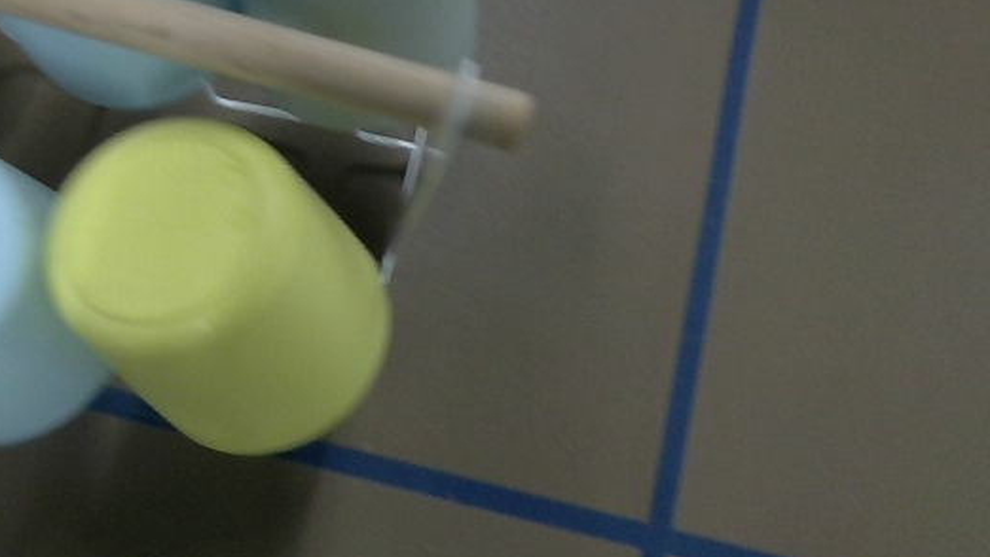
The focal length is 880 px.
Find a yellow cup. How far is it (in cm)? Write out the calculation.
Position in the image: (200, 266)
Edges: (125, 378), (311, 192)
Span in the image = sqrt((311 - 125)^2 + (378 - 192)^2) = 263 px
Real span ≈ 5.8 cm
Distance = focal length * real span / span in the image = 880 * 5.8 / 263 = 19.4 cm
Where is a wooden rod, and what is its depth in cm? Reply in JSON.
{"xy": [152, 21], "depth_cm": 18.3}
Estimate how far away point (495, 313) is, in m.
0.35
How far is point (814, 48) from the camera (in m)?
0.40
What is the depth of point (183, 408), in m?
0.21
